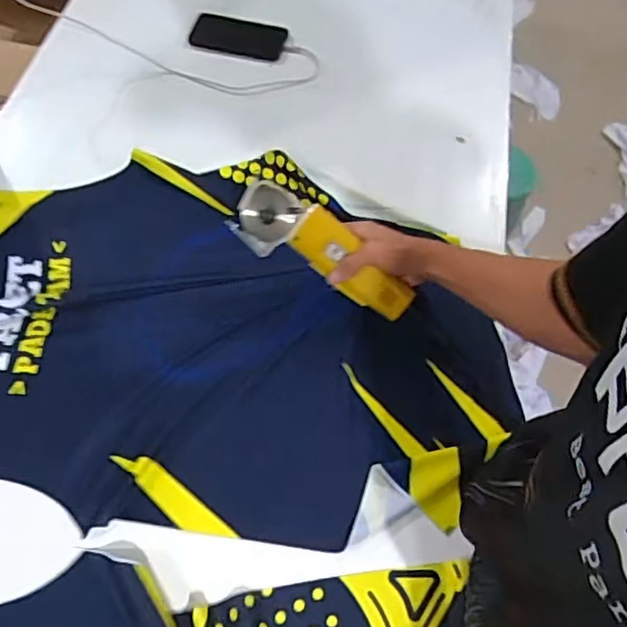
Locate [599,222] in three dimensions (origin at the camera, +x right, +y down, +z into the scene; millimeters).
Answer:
(840, -267, 1787)

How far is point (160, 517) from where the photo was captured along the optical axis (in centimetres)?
64.0

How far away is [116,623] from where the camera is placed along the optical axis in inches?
23.21

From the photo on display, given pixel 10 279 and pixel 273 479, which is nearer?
pixel 273 479

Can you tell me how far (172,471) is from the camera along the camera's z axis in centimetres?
66.4

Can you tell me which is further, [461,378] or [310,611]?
[461,378]

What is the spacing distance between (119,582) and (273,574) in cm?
15.6

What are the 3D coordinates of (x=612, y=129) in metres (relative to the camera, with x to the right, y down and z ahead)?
(0.960, -0.591, 1.949)

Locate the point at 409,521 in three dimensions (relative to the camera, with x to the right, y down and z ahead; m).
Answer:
(0.103, 0.225, 0.654)

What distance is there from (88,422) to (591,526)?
0.550 m

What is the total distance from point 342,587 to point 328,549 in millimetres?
39

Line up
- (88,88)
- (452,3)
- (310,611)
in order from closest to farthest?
(310,611)
(88,88)
(452,3)

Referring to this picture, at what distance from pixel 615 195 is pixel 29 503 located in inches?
71.58

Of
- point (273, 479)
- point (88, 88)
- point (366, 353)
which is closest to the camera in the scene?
point (273, 479)

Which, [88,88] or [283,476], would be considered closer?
[283,476]

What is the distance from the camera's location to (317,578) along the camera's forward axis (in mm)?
621

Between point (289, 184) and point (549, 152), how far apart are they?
135.0 cm

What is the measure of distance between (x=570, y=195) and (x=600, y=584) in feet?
5.686

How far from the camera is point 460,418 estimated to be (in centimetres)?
70.5

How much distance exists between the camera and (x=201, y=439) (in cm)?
68.4

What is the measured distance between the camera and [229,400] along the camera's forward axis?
0.710m

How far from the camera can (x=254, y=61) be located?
0.992 metres

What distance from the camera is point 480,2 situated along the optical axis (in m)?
1.102
